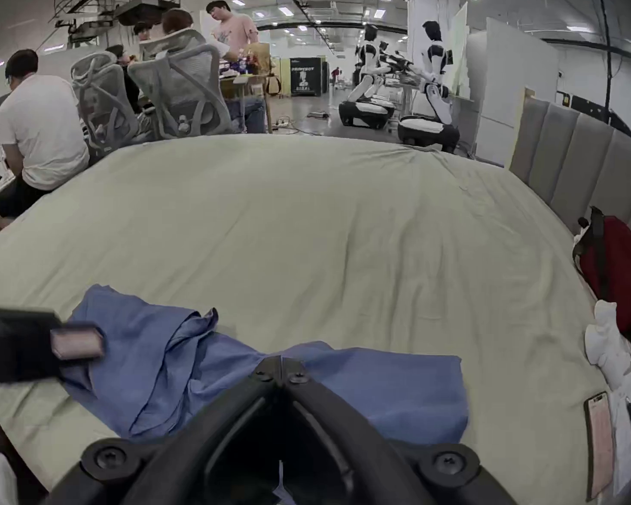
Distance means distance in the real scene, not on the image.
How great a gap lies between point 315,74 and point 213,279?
24.153ft

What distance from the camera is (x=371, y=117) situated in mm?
3074

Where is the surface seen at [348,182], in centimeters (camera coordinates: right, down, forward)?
(8.0, -16.3, 55.9)

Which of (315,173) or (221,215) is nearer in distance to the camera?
(221,215)

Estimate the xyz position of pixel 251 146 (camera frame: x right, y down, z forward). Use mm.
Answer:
(-215, -368, 775)

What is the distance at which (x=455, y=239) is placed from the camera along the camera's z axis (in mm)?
408

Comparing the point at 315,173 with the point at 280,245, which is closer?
the point at 280,245

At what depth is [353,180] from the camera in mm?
572

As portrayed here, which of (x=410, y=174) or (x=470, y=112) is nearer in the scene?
(x=410, y=174)

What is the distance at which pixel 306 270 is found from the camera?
13.19 inches

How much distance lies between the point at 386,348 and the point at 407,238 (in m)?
0.213

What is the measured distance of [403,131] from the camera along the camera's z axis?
2.455 m

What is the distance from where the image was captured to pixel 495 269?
0.349m

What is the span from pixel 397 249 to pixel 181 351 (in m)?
0.330

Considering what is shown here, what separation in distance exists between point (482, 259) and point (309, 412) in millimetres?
420

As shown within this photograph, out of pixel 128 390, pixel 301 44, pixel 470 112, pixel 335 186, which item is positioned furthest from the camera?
pixel 301 44

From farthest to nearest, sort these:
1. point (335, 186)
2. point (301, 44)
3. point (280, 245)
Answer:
point (301, 44) > point (335, 186) > point (280, 245)

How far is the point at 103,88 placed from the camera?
0.835m

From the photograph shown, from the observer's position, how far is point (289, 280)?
0.320 meters

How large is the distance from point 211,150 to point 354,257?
27.27 inches

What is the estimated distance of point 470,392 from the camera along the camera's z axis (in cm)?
20.4

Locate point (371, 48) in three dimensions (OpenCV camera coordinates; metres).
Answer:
(0.842, -2.691, 2.474)

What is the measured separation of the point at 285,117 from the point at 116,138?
314.3 centimetres
